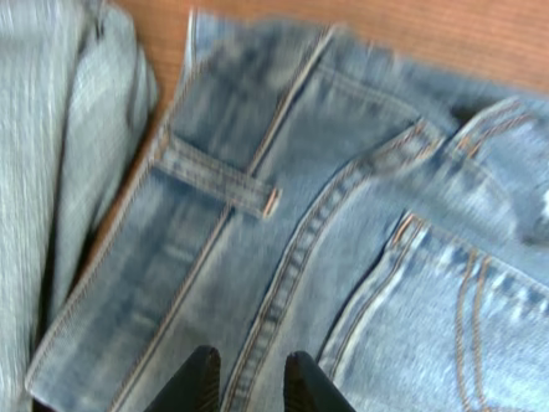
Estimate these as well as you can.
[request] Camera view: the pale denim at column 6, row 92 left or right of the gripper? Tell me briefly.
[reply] Left.
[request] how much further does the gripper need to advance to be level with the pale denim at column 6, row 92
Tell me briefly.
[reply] 9.3 centimeters ahead.
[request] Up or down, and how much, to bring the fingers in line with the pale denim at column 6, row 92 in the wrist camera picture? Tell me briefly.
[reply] Moving 5.0 centimeters up aligns it.
